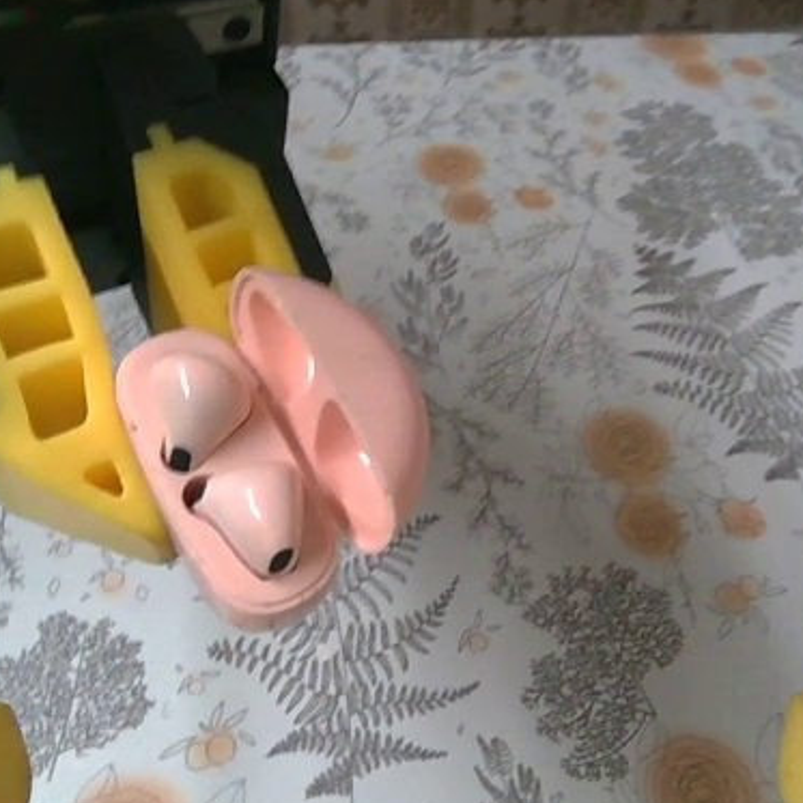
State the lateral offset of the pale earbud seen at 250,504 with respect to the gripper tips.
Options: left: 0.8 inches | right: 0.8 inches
left: 0.8 inches
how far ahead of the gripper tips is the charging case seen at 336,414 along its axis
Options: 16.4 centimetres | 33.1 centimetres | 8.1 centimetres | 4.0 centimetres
4.0 centimetres
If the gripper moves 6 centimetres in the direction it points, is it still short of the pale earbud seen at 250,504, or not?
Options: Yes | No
No
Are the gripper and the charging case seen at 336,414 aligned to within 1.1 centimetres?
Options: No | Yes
No
